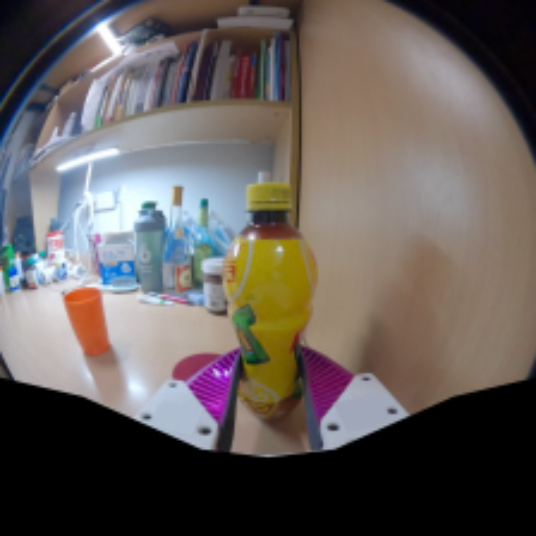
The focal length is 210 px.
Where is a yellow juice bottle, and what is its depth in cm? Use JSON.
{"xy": [269, 269], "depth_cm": 10.0}
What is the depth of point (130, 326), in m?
0.324
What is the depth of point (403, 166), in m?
0.115
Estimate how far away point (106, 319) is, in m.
0.327
